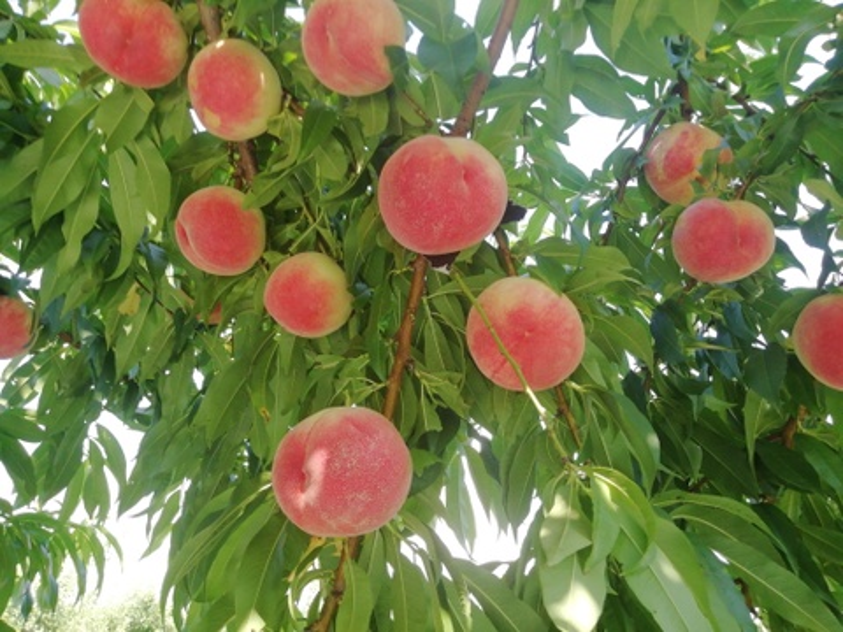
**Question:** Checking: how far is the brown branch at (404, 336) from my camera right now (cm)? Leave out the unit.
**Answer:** 72

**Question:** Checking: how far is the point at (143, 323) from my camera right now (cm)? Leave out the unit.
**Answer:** 95

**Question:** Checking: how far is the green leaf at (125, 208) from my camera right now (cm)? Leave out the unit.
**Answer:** 82

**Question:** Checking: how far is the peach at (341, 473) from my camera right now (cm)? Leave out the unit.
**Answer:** 65

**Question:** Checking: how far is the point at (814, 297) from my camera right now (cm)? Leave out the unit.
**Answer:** 84

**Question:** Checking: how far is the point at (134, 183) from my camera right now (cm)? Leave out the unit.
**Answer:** 82

